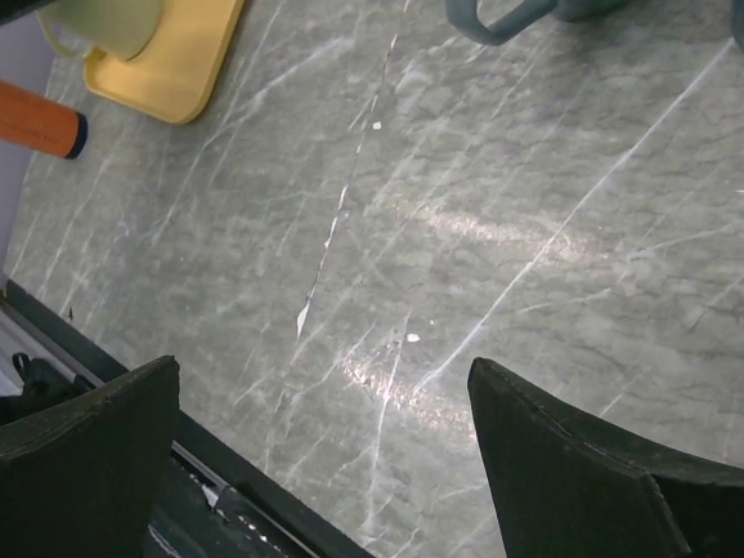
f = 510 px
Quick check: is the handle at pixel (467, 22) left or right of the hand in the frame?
Right

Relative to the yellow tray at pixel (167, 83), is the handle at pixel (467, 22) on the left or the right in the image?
Right

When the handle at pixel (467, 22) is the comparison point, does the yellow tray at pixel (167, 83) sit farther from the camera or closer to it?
Farther

